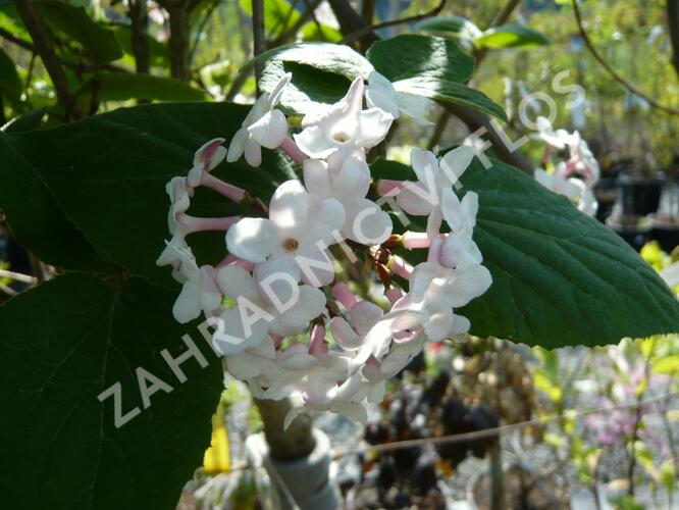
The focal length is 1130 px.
For the white flower located at [292, 235], the width is 1 inch.
